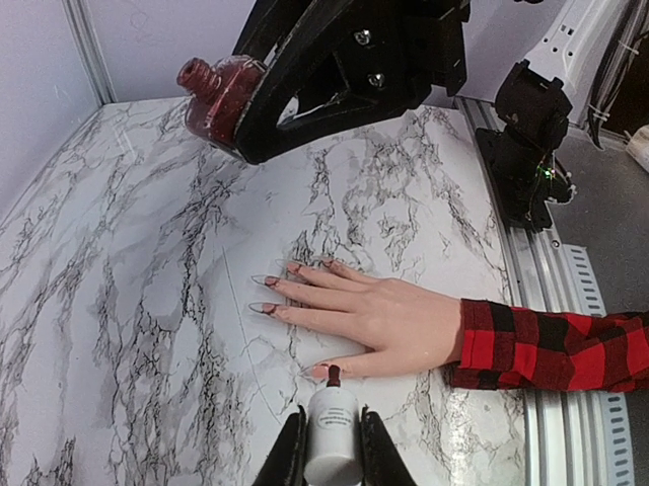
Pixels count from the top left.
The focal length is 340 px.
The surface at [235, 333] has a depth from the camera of 28.3 cm.
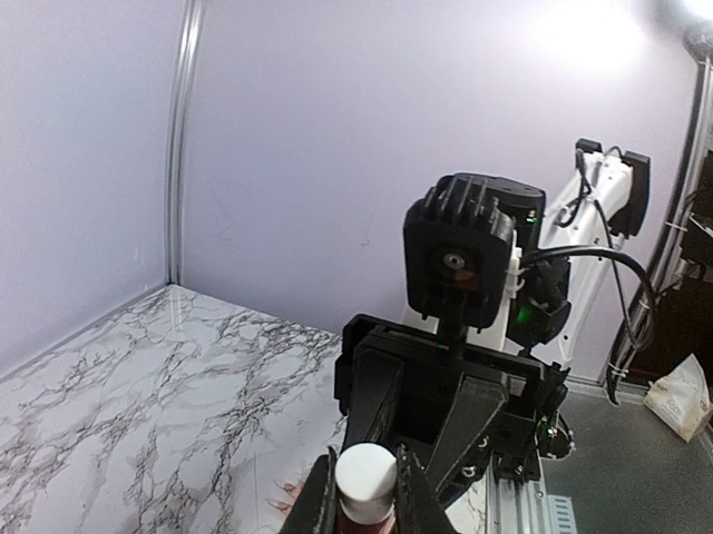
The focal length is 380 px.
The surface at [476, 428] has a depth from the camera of 13.3 cm.
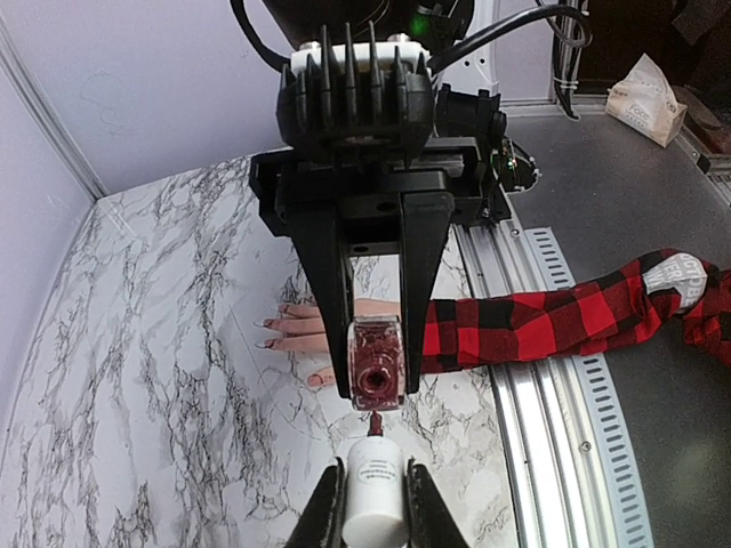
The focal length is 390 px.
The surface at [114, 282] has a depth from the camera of 52.7 cm.
